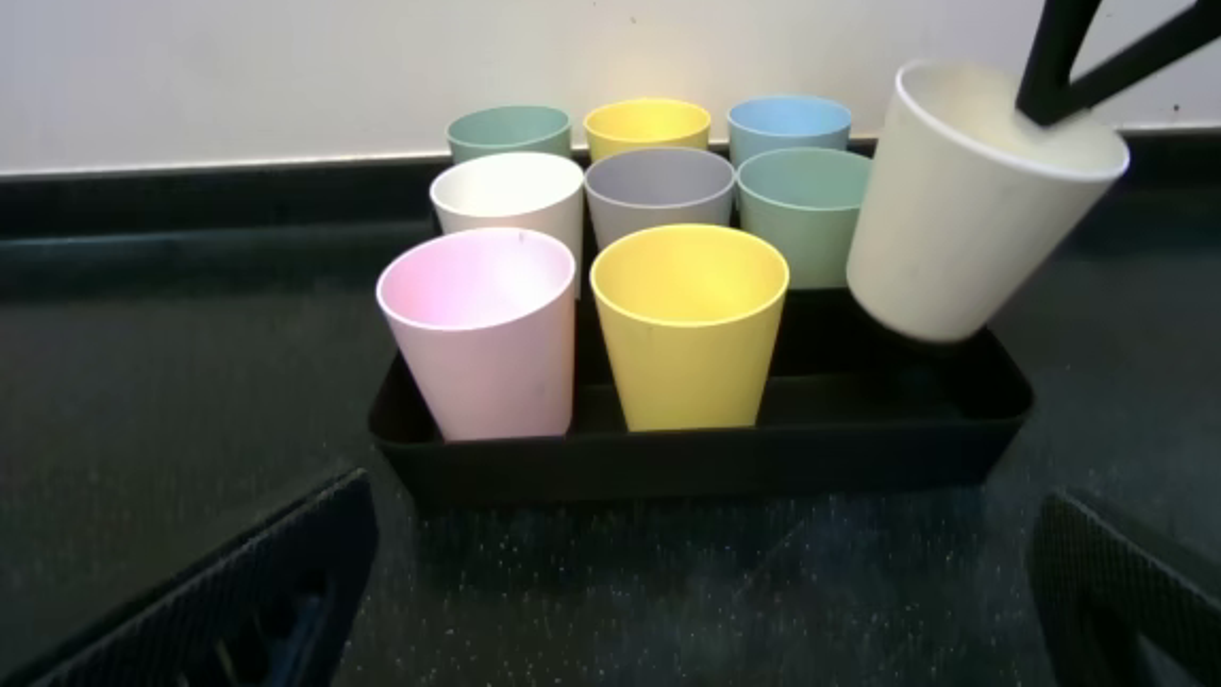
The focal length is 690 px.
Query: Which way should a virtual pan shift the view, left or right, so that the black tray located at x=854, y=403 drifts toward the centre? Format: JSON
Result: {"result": "right"}
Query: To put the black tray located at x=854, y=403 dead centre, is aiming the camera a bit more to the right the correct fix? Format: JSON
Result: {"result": "yes"}
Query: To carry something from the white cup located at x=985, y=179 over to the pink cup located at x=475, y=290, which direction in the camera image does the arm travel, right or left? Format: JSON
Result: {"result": "left"}
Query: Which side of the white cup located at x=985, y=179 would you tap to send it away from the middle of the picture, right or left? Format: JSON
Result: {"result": "left"}
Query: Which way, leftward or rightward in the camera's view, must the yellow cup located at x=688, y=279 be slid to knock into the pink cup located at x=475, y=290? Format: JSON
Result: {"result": "leftward"}
